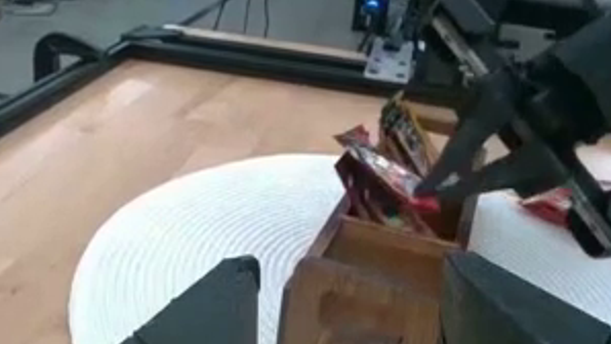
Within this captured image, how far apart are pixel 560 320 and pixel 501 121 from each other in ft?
1.04

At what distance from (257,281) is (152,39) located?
754 mm

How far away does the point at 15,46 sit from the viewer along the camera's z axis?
301.9cm

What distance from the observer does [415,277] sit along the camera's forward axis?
1.142 feet

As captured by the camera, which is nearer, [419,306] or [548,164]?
[419,306]

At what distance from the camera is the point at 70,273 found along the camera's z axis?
1.335 feet

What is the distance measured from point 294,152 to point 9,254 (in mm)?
265

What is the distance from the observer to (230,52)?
2.655 feet

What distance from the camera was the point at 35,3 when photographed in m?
3.76

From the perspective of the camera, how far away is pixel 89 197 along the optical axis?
1.611ft

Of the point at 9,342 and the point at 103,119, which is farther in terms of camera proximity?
the point at 103,119

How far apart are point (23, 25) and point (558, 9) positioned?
307.9cm

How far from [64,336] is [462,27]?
0.28 meters

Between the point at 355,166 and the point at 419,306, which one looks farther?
the point at 355,166

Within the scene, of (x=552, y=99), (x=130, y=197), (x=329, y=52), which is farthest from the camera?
(x=329, y=52)

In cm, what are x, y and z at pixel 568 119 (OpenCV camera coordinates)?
(14.8, -3.0, 37.8)

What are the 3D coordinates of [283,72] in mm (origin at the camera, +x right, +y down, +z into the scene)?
(-26, -115, 763)

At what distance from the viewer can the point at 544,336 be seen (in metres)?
0.07

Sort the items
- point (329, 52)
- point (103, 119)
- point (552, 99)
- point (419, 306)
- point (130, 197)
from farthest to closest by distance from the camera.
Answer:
point (329, 52) > point (103, 119) > point (130, 197) > point (552, 99) > point (419, 306)

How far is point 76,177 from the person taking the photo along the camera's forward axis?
20.31 inches

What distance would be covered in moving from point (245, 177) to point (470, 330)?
1.492 feet

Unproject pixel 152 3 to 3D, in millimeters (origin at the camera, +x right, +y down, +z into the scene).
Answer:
(-910, -1005, 3884)

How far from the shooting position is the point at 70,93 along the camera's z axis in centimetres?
67.0
